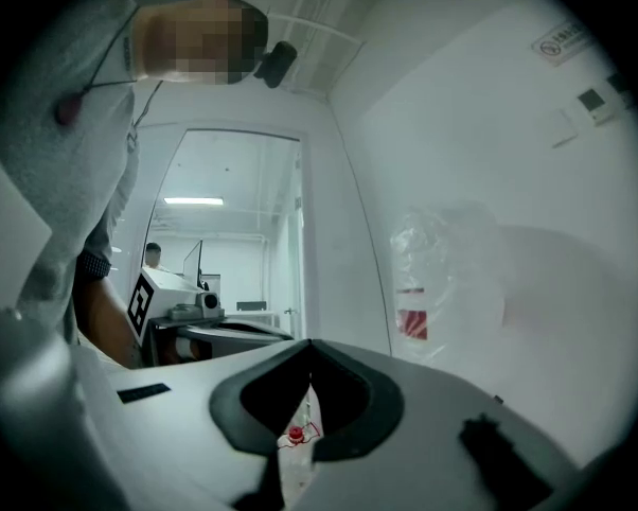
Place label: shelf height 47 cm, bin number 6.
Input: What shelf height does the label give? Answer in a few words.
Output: 47 cm
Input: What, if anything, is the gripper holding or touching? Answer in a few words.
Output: A clear item with red on it
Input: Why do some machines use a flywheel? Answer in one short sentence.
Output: A flywheel stores energy and helps keep the machine's speed steady.
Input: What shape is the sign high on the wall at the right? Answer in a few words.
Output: Rectangular
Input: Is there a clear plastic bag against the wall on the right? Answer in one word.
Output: Yes
Input: Estimate the distance between the camera and the spot at [353, 244]. (in inches) Use a full sentence.
Output: Measured from the camera, the spot at [353, 244] is 35.4 inches away.
Input: What's the distance from my viewpoint to the spot at [393, 125]? (in inches) Use a full sentence.
Output: The camera is separated from the spot at [393, 125] by 24.4 inches.
Input: Tell me how far into the scene the doorway at [238, 232] sits, measured from the camera. (in inches) Use a full sentence.
Output: Measured from the camera, the doorway at [238, 232] is 177.5 inches away.
